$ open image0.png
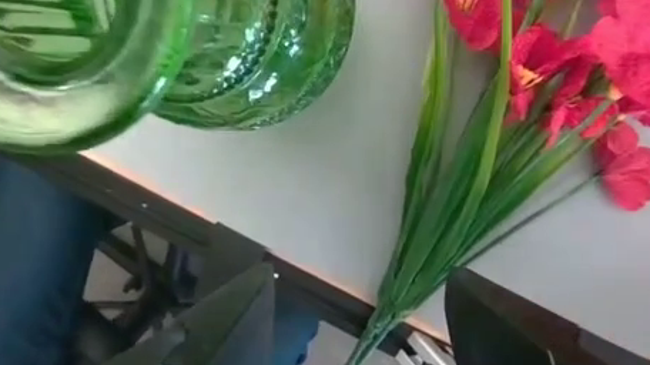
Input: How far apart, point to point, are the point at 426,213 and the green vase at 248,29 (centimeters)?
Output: 10.7 cm
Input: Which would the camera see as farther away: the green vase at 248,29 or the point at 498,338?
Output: The green vase at 248,29
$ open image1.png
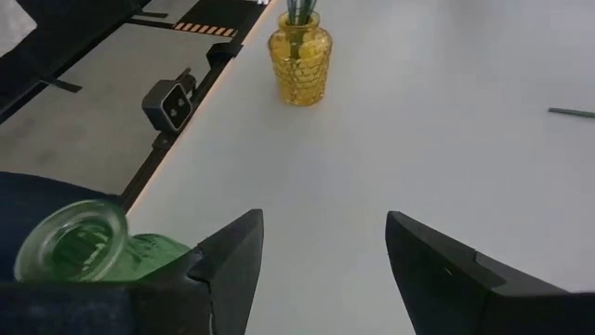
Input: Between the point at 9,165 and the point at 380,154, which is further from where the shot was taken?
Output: The point at 9,165
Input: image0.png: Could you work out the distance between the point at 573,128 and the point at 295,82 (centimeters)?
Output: 8.8 cm
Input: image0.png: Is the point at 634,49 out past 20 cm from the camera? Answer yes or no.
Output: No
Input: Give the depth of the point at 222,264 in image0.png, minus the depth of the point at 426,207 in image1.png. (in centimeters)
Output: -7.9 cm
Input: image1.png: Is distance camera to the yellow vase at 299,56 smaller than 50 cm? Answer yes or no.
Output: Yes
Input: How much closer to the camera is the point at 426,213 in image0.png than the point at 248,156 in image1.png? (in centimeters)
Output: 16.1 cm
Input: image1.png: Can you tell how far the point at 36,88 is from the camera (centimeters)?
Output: 180.5 cm
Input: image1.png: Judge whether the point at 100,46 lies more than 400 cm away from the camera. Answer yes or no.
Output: No
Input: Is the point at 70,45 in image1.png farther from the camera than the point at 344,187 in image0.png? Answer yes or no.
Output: Yes
